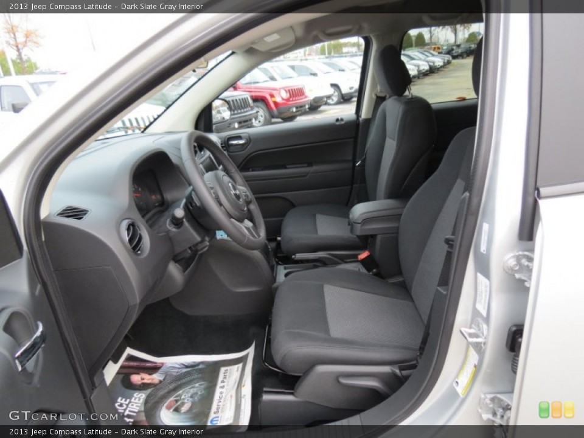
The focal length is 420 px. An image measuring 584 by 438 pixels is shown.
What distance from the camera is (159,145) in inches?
68.5

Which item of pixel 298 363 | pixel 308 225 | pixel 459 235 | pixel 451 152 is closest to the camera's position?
pixel 459 235

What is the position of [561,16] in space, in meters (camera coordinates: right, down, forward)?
(0.46, -0.34, 0.72)

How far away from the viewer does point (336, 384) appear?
3.91ft

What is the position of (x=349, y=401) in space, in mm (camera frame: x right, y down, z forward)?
(164, 521, 1211)

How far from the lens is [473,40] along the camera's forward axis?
6.19 feet

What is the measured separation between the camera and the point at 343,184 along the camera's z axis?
288cm

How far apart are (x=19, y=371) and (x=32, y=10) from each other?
1.18 m

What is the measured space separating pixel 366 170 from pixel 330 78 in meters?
0.75

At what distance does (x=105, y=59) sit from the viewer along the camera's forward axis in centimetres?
83

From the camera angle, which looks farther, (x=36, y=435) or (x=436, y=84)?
(x=436, y=84)

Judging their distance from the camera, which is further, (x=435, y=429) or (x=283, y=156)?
(x=283, y=156)

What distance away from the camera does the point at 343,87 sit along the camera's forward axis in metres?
2.96

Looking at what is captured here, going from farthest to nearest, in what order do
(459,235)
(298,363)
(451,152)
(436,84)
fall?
(436,84)
(451,152)
(298,363)
(459,235)

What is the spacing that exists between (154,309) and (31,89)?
192 centimetres

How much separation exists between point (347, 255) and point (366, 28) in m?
1.30

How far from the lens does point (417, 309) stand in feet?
4.76

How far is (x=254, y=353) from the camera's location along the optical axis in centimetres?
170

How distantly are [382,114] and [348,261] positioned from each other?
848mm

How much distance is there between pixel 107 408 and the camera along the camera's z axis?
113 centimetres

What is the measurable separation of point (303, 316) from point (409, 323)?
345mm

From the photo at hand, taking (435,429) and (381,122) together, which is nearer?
(435,429)

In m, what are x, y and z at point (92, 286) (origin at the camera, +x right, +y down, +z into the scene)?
(-0.51, 0.17, 1.09)
